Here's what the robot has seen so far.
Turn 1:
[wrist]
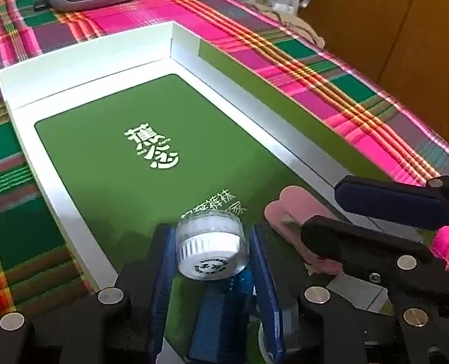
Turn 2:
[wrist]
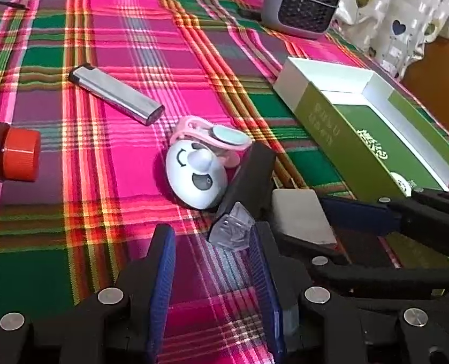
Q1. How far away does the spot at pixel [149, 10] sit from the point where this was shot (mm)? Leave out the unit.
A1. 355

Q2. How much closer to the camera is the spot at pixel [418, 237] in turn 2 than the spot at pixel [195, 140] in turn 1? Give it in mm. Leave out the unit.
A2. 48

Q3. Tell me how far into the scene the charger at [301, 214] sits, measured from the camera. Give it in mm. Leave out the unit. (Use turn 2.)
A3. 178

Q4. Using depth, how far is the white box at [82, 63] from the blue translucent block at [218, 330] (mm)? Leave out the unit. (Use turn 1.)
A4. 195

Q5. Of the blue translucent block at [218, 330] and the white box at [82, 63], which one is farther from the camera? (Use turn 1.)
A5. white box

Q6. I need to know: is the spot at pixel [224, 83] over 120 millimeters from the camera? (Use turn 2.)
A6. yes

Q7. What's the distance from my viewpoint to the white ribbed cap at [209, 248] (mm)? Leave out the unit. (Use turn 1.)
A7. 111

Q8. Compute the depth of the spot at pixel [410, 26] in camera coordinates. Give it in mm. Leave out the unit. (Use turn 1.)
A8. 727

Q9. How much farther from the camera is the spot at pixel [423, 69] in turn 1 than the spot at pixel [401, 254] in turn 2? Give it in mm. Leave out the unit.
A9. 554

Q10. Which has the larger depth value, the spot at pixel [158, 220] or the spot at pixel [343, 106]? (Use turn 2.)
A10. spot at pixel [343, 106]

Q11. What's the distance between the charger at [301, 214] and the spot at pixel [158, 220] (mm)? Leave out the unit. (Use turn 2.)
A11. 77

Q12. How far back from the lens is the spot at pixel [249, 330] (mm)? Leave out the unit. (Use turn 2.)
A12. 148

